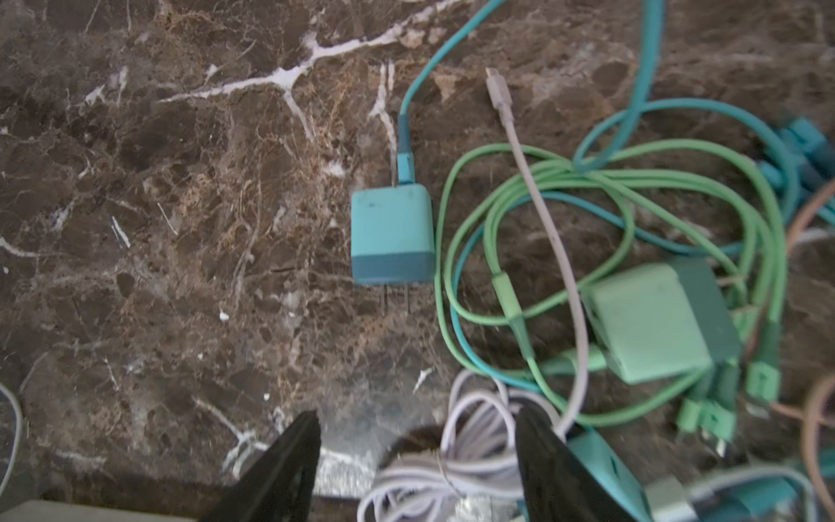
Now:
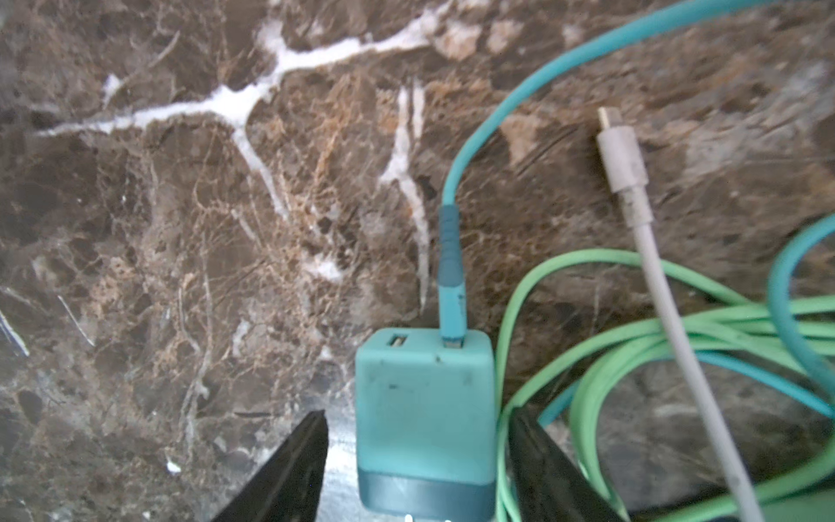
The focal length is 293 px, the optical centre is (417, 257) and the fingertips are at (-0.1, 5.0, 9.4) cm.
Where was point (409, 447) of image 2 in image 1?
[381, 237]
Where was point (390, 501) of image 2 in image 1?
[373, 273]
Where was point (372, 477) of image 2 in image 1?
[360, 260]
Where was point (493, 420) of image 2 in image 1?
[426, 221]
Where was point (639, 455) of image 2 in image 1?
[521, 267]
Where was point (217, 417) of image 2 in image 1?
[258, 275]
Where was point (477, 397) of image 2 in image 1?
[416, 203]
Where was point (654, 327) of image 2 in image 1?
[518, 177]
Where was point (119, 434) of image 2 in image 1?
[187, 296]
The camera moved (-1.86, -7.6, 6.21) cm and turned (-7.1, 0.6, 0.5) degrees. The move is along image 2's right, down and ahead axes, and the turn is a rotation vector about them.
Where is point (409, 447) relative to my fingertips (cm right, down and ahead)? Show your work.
Same point in image 1: (381, 237)
Lens distortion: small
Corrected for the turn = (381, 237) rotated by (7.1, -0.6, -0.5) degrees = (377, 200)
Parallax in y = 200 - 447 = -247 px
Pixels from centre = 200 - 257 = -57 px
Depth = (focal length * move down - pixels from centre * move ahead) / parallax = (293 * (-7.6) - (-57) * 6.21) / (-247) = (-2226.8 - (-353.97)) / (-247) = -1872.83 / (-247) = 7.6 cm
Right of the camera: about -0.2 cm
Down from the camera: about 4.6 cm
Offset = (right, down, depth) - fingertips = (-0.2, 4.6, 7.6) - (-0.1, 5.0, 9.4) = (-0.1, -0.4, -1.8) cm
Would the fingertips close on that exact spot? maybe
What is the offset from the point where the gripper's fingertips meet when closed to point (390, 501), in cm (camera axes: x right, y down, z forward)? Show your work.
Same point in image 1: (373, 273)
Lens distortion: small
Corrected for the turn = (373, 273) rotated by (7.1, -0.6, -0.5) degrees = (370, 237)
Parallax in y = 237 - 501 = -264 px
Pixels from centre = 237 - 257 = -20 px
Depth = (focal length * move down - pixels from centre * move ahead) / parallax = (293 * (-7.6) - (-20) * 6.21) / (-264) = (-2226.8 - (-124.2)) / (-264) = -2102.6 / (-264) = 8.0 cm
Right of the camera: about -0.7 cm
Down from the camera: about 6.2 cm
Offset = (right, down, depth) - fingertips = (-0.7, 6.2, 8.0) - (-0.1, 5.0, 9.4) = (-0.6, 1.2, -1.4) cm
Would the fingertips close on that exact spot? yes
